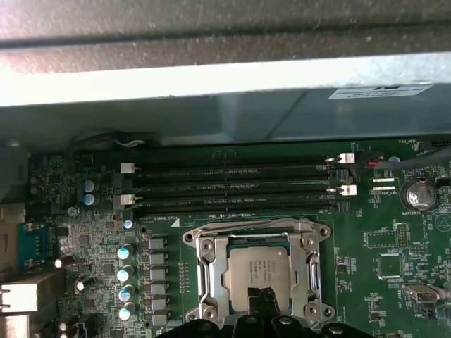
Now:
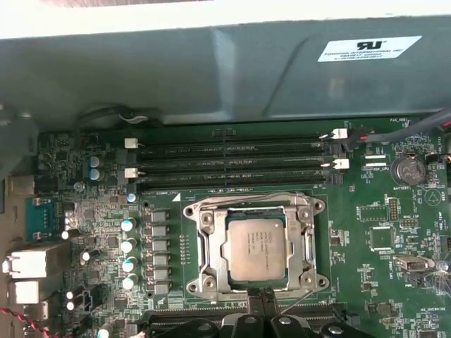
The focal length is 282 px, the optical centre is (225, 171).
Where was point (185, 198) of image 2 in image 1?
[184, 224]
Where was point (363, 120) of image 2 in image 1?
[371, 141]
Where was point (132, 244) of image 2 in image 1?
[128, 273]
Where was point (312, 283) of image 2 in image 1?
[317, 313]
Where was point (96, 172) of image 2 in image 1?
[91, 197]
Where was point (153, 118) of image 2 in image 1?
[150, 140]
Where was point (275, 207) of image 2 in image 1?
[279, 234]
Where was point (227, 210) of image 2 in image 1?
[229, 237]
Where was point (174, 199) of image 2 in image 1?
[173, 225]
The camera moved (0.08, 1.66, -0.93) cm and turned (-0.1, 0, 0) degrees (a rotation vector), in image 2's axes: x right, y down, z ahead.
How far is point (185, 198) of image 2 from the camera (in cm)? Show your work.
Same point in image 1: (184, 224)
Lens distortion: small
With the camera's turn undone = (184, 224) rotated by (0.1, 0, 0) degrees = (184, 223)
Shift in y = 223 − 198 = 25 px
Pixels from centre = 223 − 171 = 52 px
Depth = (focal length × move down − pixels from centre × move ahead) / shift = (282 × 1.66 − 52 × (-0.93)) / 25 = (468.12 − (-48.36)) / 25 = 516.48 / 25 = 20.7 cm
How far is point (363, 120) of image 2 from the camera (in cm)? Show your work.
Same point in image 1: (371, 141)
Lens distortion: small
With the camera's turn undone = (371, 141) rotated by (0.1, 0, 0) degrees = (371, 141)
Shift in y = 141 − 120 = 21 px
Pixels from centre = 141 − 171 = -30 px
Depth = (focal length × move down − pixels from centre × move ahead) / shift = (282 × 1.66 − (-30) × (-0.93)) / 21 = (468.12 − 27.9) / 21 = 440.22 / 21 = 21.0 cm
